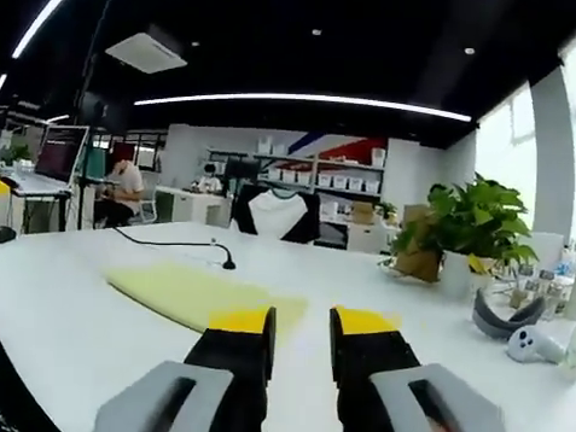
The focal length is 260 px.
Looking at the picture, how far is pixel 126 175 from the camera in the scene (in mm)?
2308

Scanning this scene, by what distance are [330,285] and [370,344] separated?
604mm

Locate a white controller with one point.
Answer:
[537, 343]

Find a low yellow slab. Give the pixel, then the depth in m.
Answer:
[199,295], 0.471 m

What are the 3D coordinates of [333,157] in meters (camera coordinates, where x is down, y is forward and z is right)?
(-1.257, 5.326, 0.985)

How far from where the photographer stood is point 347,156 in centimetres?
527.0

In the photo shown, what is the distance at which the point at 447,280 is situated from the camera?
0.621 meters

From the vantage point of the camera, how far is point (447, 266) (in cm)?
63.0

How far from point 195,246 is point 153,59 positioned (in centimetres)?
322.2

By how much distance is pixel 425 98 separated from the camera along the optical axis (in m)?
3.180

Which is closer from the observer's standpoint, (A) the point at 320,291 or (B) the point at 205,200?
(A) the point at 320,291

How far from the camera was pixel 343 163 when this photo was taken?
5.187 metres

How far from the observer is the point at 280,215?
134.5 cm

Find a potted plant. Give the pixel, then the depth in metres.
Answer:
(465, 235), 0.549 metres

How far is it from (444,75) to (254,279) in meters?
3.318

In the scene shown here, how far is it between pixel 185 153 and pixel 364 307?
620.7cm

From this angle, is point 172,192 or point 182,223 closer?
point 182,223

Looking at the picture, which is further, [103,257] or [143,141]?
[143,141]

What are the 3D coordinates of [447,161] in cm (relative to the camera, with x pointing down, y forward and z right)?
(-112.7, 463.9, 343.9)

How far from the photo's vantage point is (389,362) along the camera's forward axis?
68 mm
